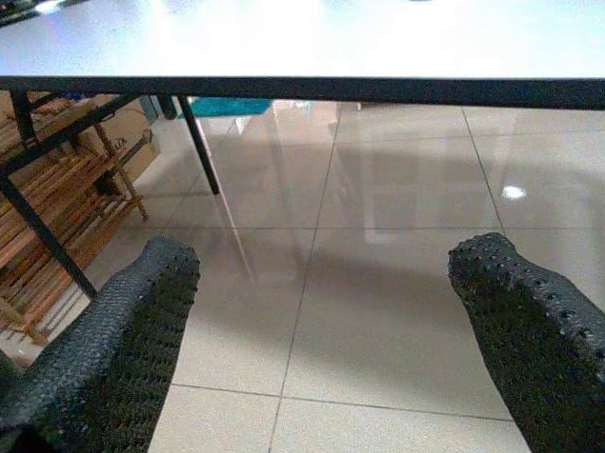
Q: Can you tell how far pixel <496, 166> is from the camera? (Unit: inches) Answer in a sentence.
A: The camera sees pixel <496, 166> at a depth of 45.7in.
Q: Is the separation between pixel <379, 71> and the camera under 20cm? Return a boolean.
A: False
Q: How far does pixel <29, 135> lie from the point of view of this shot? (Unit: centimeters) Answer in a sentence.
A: Relative to the camera, pixel <29, 135> sits at a depth of 81.2cm.
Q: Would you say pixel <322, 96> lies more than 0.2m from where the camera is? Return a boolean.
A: True
